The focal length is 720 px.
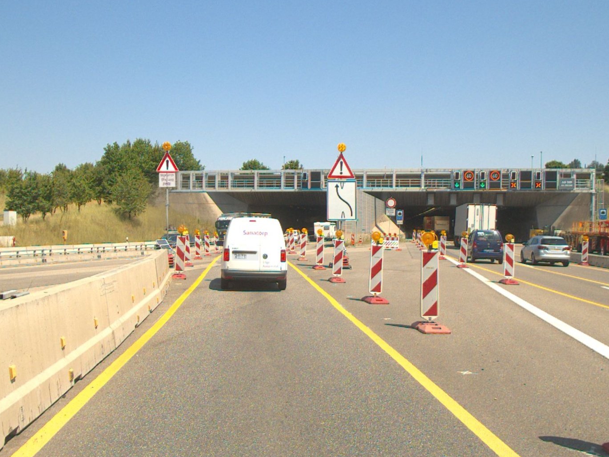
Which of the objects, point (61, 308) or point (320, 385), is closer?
point (61, 308)

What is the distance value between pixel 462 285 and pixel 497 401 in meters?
15.2

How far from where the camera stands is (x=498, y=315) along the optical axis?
14.0m

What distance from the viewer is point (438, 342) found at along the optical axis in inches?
411

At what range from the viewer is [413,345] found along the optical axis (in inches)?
397

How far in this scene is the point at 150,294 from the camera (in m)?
13.5

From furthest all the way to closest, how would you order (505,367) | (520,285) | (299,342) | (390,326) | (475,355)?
(520,285) > (390,326) > (299,342) > (475,355) > (505,367)

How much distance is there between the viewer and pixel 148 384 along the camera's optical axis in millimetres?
7257

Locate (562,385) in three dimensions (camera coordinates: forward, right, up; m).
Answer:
(7.53, 2.66, -1.55)

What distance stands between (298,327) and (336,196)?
60.9 feet

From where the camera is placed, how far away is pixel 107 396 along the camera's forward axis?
6644 mm

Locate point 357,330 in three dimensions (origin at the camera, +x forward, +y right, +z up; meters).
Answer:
(11.45, 0.85, -1.56)

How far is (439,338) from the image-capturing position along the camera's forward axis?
10.9 meters

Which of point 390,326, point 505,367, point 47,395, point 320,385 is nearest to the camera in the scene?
point 47,395

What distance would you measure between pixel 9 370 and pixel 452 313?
1045cm

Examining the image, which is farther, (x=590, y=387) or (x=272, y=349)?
(x=272, y=349)

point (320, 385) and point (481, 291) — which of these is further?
point (481, 291)

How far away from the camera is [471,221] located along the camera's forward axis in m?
64.0

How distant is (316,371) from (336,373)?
24 cm

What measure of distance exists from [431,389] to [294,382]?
1390mm

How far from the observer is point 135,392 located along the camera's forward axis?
6.87 m

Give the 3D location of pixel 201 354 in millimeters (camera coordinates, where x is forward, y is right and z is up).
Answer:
(8948, -1294, -1507)

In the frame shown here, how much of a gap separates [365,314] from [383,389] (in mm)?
6658
